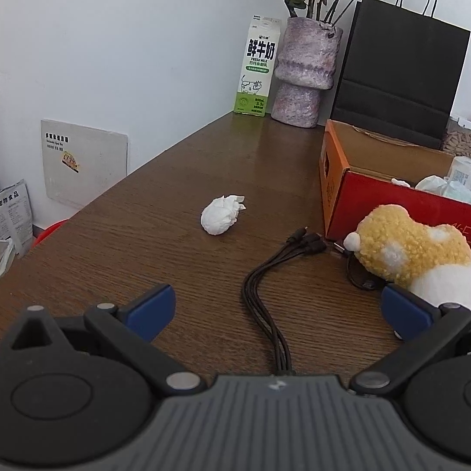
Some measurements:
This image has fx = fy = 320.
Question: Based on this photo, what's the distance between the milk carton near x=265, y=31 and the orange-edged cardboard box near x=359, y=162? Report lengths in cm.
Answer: 37.7

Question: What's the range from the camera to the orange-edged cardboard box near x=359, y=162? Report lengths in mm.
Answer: 488

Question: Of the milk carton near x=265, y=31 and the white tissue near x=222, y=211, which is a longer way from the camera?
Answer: milk carton

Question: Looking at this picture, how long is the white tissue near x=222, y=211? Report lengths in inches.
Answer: 1.7

